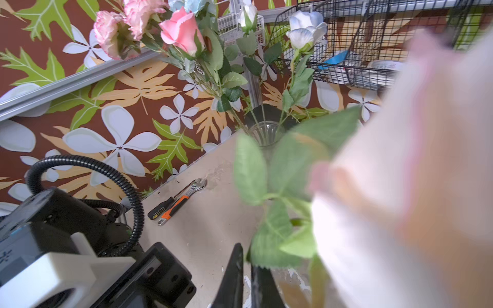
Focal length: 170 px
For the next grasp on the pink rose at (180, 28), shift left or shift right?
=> Left.
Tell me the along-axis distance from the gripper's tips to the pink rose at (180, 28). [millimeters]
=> 212 millimeters.
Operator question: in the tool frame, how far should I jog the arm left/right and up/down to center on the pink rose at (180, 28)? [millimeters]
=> Left 89 millimeters / up 125 millimeters.
